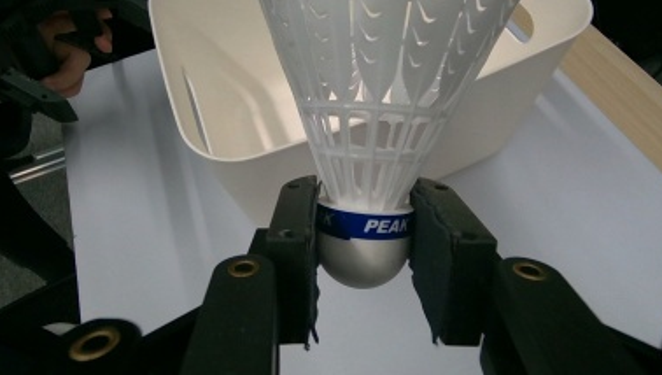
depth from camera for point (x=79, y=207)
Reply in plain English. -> Point (x=79, y=207) appears at a camera distance of 35.4cm.
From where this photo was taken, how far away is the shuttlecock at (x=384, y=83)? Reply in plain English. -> Relative to the camera, the shuttlecock at (x=384, y=83) sits at a depth of 6.4cm.
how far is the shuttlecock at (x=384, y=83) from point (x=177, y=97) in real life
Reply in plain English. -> As the crow flies, point (x=177, y=97) to the shuttlecock at (x=384, y=83) is 19.2cm.
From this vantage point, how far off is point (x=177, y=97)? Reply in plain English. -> In this image, the depth of point (x=177, y=97) is roughly 22.3cm.
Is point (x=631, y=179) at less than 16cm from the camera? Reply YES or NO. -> NO
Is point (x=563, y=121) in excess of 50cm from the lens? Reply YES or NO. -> NO
